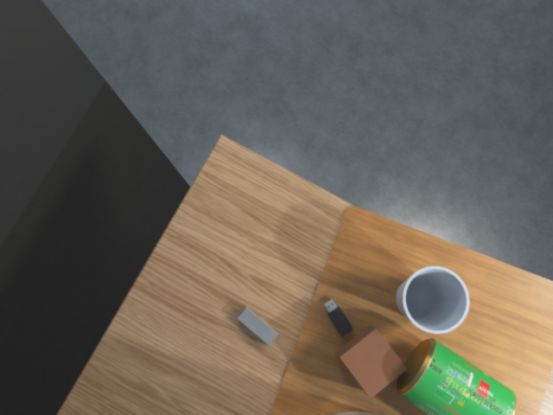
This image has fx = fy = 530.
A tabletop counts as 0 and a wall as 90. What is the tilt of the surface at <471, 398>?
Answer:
5°.
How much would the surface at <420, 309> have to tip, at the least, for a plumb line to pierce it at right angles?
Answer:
0°.
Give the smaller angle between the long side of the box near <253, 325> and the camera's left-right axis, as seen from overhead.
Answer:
40°.
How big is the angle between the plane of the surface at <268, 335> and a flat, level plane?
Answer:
1°.
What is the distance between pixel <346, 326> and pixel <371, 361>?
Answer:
5.9 centimetres.
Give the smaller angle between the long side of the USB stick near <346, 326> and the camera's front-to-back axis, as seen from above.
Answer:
31°.
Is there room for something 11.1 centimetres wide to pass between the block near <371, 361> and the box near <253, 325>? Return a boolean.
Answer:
False
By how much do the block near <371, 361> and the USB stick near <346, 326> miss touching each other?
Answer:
0.8 centimetres.
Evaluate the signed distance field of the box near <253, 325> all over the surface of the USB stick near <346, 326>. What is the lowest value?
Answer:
6.4 centimetres.
